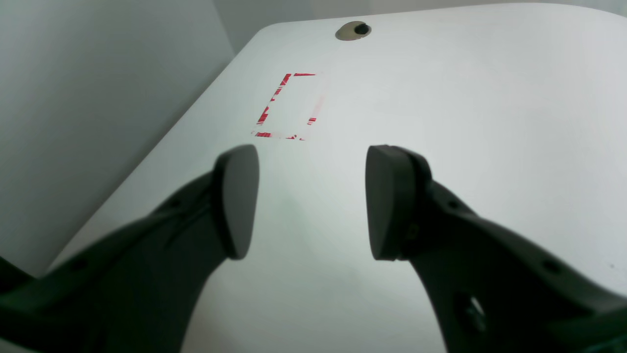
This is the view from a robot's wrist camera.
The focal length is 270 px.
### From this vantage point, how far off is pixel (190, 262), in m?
0.077 m.

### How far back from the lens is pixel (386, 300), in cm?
19.7 cm.

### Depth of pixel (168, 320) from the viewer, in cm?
6.9 cm.

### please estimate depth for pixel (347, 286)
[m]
0.210 m.

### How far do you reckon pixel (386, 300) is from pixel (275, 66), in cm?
42.9 cm.

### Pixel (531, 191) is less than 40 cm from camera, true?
Yep.

